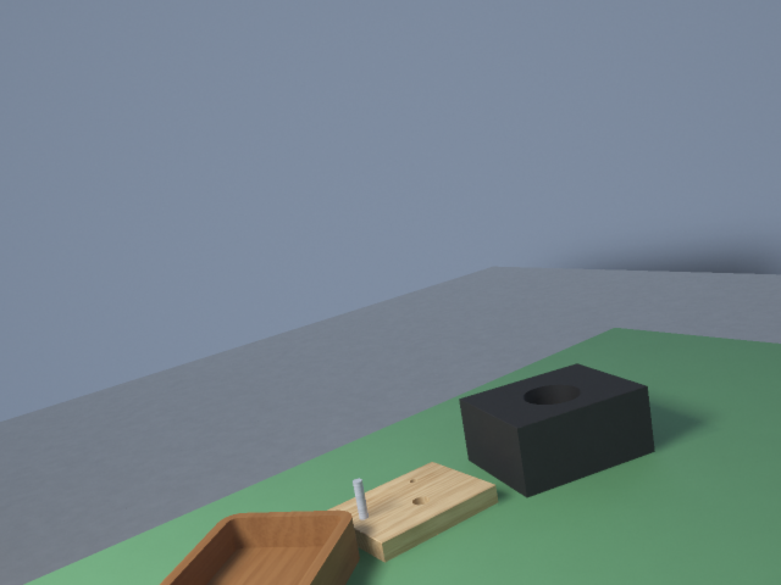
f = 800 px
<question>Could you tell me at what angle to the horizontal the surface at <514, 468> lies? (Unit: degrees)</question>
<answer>90 degrees</answer>
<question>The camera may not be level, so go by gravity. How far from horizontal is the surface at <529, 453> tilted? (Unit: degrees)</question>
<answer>90 degrees</answer>
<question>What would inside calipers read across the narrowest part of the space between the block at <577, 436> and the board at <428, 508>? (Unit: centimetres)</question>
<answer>1.9 centimetres</answer>
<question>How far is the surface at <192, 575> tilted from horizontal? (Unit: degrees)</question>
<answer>90 degrees</answer>
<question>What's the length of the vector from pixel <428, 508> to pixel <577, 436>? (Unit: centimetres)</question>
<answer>12.5 centimetres</answer>
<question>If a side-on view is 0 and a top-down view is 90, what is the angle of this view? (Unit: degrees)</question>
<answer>11 degrees</answer>
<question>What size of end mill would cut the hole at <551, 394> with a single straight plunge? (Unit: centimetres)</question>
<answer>4.6 centimetres</answer>
